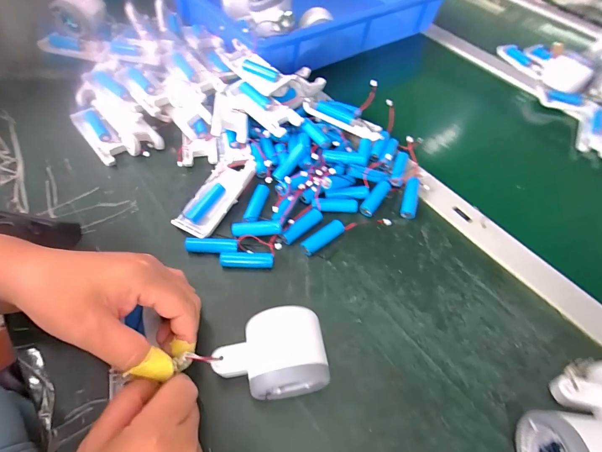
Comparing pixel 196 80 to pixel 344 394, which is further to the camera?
pixel 196 80

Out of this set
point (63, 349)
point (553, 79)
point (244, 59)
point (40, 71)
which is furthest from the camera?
point (553, 79)

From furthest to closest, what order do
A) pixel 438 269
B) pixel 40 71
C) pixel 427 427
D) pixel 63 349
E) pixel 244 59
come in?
pixel 40 71, pixel 244 59, pixel 438 269, pixel 63 349, pixel 427 427

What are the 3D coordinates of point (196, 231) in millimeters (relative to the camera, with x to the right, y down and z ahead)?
(-106, 5, 327)

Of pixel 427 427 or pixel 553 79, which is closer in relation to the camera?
pixel 427 427

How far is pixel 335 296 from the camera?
313mm

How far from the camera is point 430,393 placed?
0.880ft

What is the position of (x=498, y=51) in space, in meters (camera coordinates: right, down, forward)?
(0.369, -0.324, 0.601)

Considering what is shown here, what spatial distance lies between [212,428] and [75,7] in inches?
23.44

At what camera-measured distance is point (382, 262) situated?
33.9cm

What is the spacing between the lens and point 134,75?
424mm

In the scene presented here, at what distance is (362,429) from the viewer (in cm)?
25.1

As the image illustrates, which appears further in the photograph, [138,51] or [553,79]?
[553,79]

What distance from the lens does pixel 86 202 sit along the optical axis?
347 millimetres

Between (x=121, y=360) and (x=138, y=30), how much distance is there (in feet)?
1.510

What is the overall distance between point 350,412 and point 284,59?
1.396 feet

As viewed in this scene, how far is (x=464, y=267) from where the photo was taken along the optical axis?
0.339 m

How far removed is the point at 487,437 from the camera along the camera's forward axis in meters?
0.255

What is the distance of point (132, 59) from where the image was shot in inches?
17.57

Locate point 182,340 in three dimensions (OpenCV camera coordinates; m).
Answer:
(-0.087, 0.084, 0.238)

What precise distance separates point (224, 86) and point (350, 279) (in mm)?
284

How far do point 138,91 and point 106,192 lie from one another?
0.470ft

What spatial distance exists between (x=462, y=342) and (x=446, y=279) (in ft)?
0.208
